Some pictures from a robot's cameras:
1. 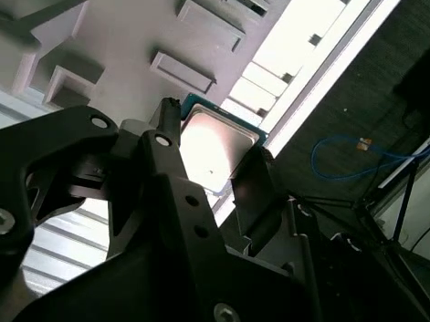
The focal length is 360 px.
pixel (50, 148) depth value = 86 millimeters.
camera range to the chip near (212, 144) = 151 millimeters.
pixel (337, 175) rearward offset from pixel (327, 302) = 1372 millimeters.
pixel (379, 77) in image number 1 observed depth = 1253 millimeters.
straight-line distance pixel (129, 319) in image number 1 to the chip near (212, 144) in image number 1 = 96 millimeters.
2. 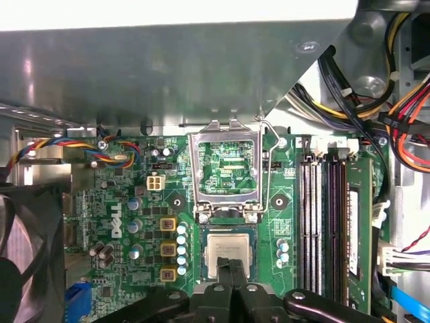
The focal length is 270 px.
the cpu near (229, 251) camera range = 191 millimeters.
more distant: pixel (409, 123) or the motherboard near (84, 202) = The motherboard near (84, 202).
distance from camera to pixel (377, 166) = 192 millimeters.
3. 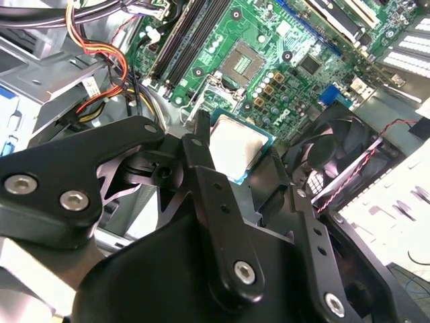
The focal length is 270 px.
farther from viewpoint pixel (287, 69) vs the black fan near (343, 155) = Pixel (287, 69).
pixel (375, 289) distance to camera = 90 millimeters.
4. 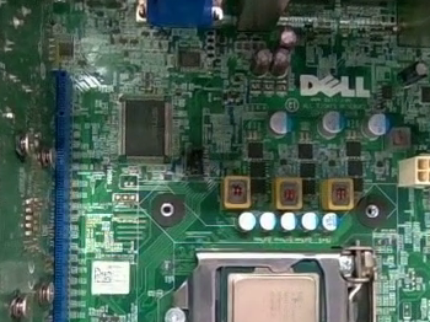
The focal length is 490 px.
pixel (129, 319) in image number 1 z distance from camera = 62 millimeters.
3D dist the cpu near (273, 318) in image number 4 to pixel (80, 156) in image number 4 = 89 millimeters.
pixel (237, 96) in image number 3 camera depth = 329 millimeters.
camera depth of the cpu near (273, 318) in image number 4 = 165 millimeters.
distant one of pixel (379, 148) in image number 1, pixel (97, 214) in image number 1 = Pixel (379, 148) in image number 1.
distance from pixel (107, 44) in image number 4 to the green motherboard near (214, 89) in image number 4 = 42 millimeters.
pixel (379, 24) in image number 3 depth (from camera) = 291 millimeters.
